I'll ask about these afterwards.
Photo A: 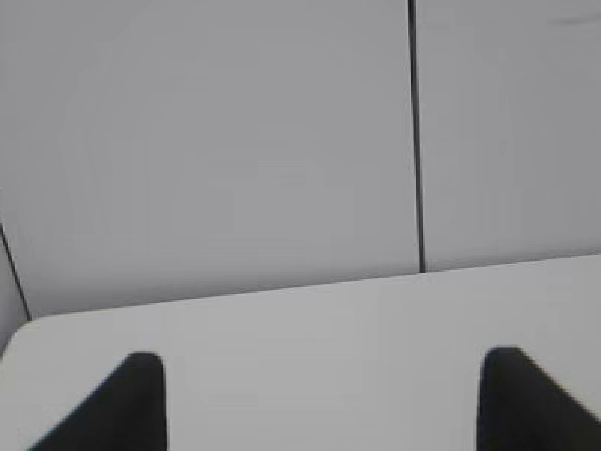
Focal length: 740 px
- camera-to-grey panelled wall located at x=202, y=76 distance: 58 cm
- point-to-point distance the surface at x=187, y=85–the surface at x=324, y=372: 25 cm
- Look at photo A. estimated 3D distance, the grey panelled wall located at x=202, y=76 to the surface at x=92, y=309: 25 cm
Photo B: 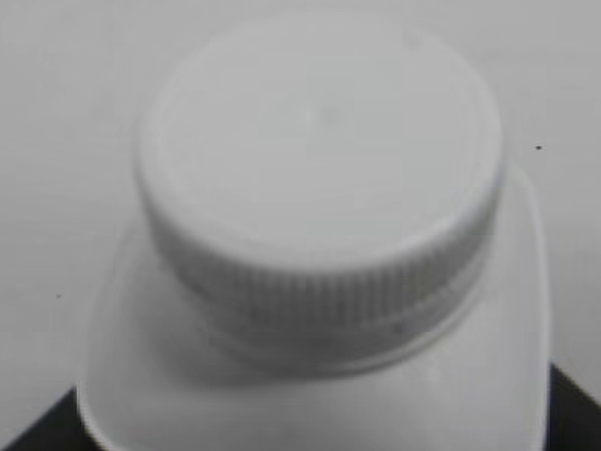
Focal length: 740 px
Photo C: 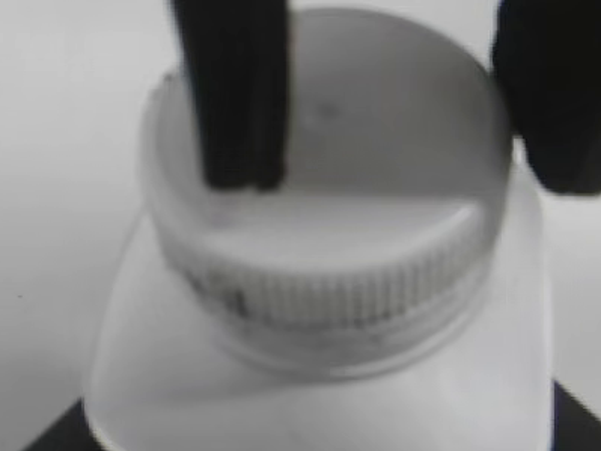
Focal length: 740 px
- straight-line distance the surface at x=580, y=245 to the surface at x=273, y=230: 13 cm
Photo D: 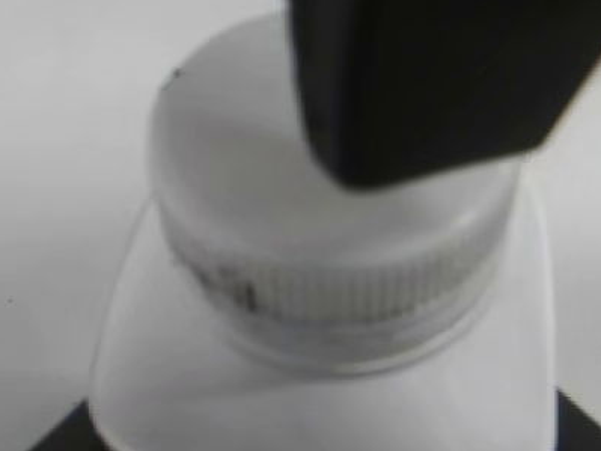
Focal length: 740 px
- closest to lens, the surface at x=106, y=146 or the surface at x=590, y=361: The surface at x=590, y=361
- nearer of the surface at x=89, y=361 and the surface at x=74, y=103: The surface at x=89, y=361
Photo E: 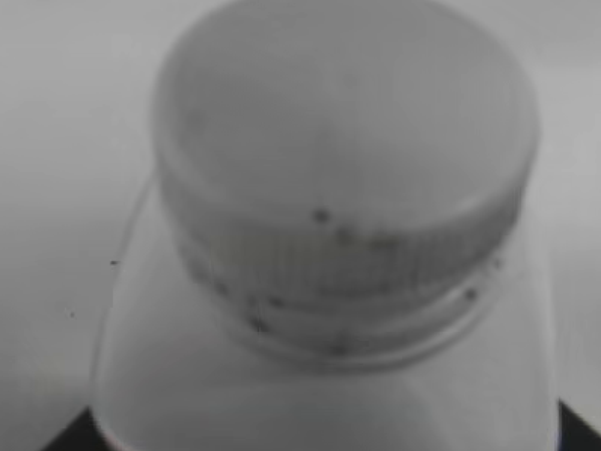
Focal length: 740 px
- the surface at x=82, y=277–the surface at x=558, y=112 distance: 14 cm
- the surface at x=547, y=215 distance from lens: 19 cm
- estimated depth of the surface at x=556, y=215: 19 cm
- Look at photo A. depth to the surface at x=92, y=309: 68 cm
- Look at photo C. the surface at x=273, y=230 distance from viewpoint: 7 cm
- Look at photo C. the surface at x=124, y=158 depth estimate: 20 cm
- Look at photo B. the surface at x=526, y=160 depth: 20 cm
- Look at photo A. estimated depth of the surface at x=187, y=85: 59 cm
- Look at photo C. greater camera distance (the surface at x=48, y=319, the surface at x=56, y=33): The surface at x=56, y=33
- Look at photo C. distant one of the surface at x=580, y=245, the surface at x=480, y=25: The surface at x=480, y=25
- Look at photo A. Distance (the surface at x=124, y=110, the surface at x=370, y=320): 26 cm
